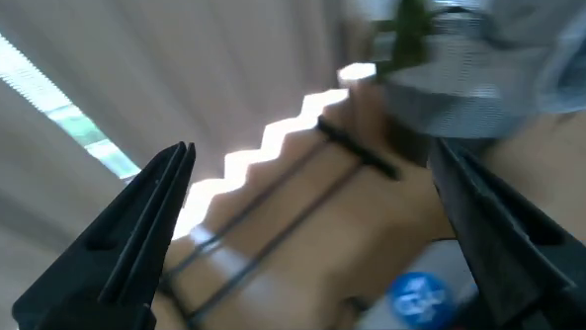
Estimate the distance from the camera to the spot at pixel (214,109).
1074 millimeters.
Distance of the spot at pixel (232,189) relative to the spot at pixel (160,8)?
649 millimeters.
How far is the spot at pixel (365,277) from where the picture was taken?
961 millimeters.
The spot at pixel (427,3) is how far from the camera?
715 millimeters.
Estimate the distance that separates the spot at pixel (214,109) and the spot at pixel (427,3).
679 millimeters.
